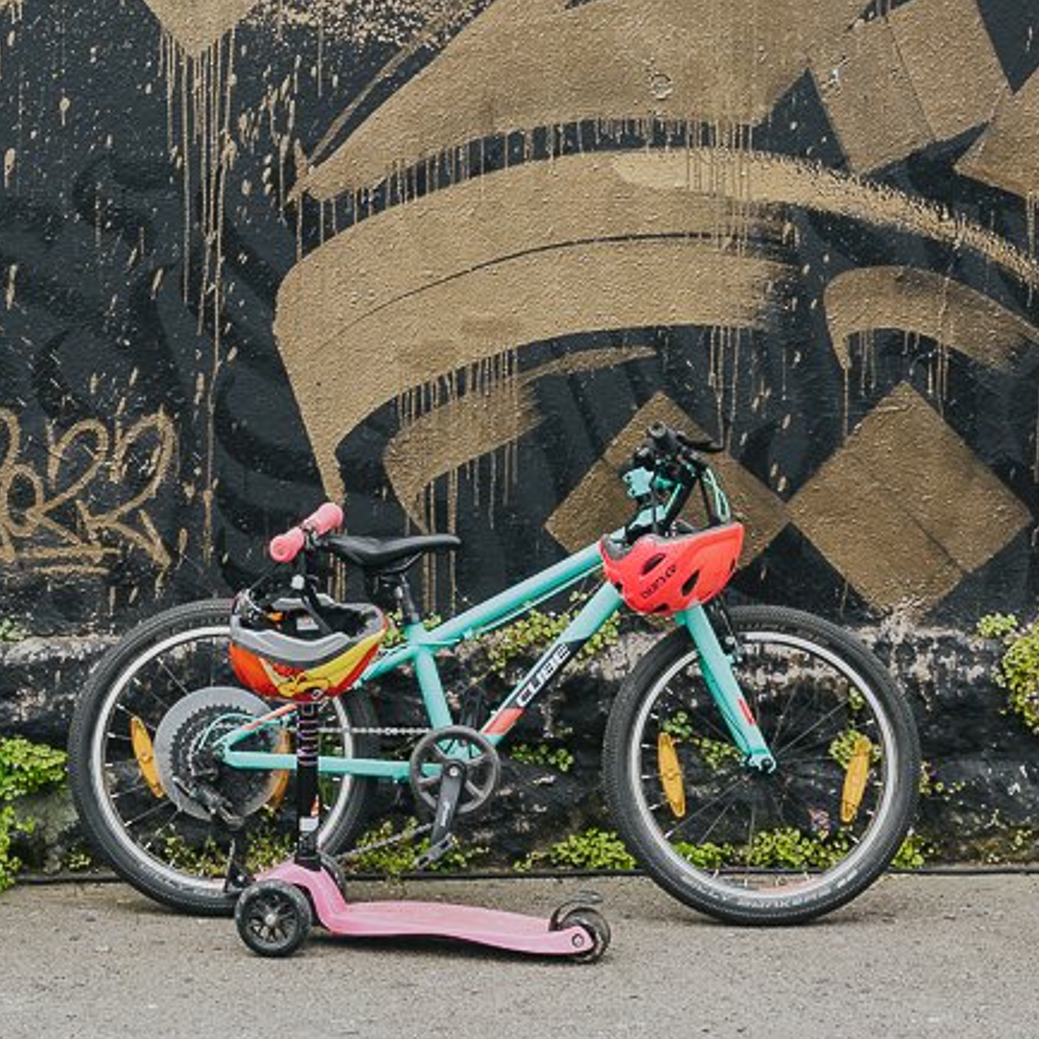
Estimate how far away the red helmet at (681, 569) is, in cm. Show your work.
Opposite edges: (602, 568), (743, 552)
True size ≈ 33.6 cm
Size in pixels = √((743 - 602)² + (568 - 552)²) = 142 px
Focal length ≈ 2550 px
Distance from the camera = focal length · true size / size in pixels = 2550 · 33.6 / 142 = 603.4 cm
